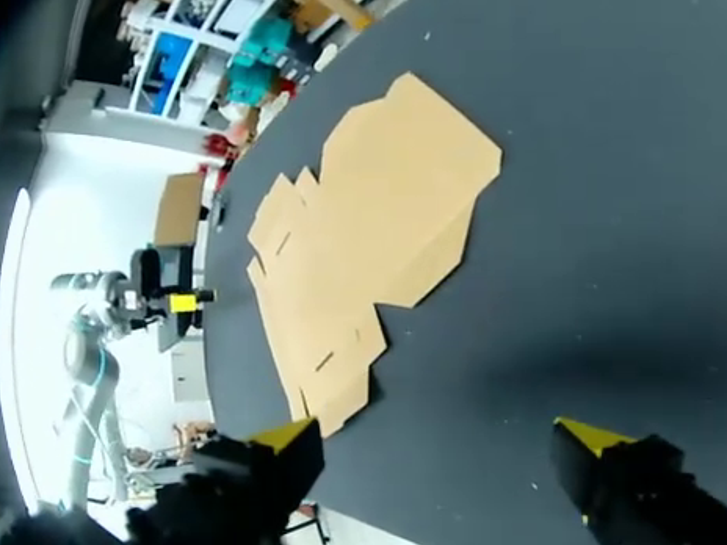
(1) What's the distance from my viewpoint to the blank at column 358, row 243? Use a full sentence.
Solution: The distance from the camera to the blank at column 358, row 243 comes out to 34.8cm.
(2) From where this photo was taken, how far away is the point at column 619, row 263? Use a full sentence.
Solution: The distance from the camera to the point at column 619, row 263 comes out to 15.8cm.
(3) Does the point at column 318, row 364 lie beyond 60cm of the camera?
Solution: No.
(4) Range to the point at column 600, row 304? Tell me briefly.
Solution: The point at column 600, row 304 sits 16.5cm from the camera.
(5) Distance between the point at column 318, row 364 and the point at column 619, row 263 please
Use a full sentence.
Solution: Taking depth into account, the point at column 318, row 364 and the point at column 619, row 263 are 33.1cm apart.
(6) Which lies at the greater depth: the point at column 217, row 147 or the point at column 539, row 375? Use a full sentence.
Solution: Of the point at column 217, row 147 and the point at column 539, row 375, the one sitting further away is the point at column 217, row 147.
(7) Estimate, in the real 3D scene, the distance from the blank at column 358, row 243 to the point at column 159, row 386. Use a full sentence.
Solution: Between the blank at column 358, row 243 and the point at column 159, row 386, the distance is 312.7cm.
